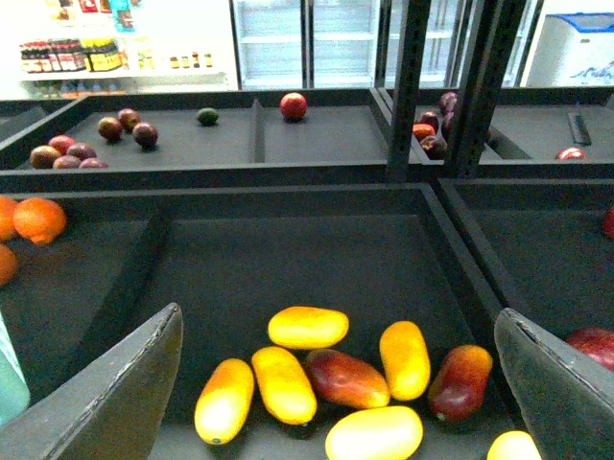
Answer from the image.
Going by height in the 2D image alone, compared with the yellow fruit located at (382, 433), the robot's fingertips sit higher.
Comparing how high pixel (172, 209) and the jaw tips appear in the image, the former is higher.
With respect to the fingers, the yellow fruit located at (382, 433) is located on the right.
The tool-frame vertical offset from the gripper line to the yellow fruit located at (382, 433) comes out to 35.4 centimetres down.
